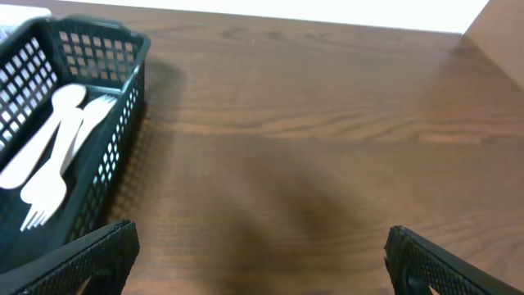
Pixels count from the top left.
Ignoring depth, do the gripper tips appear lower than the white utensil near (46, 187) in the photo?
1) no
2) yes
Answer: 2
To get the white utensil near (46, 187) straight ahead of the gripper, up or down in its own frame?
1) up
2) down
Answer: 2
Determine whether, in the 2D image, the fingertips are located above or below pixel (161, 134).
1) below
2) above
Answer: 1
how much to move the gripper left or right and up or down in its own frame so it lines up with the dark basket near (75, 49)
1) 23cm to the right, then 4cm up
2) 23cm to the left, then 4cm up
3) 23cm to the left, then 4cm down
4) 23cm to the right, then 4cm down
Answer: 2
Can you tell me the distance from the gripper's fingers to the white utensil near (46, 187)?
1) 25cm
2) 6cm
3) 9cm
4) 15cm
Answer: 1
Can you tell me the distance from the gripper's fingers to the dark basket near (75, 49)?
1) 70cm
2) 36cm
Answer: 2
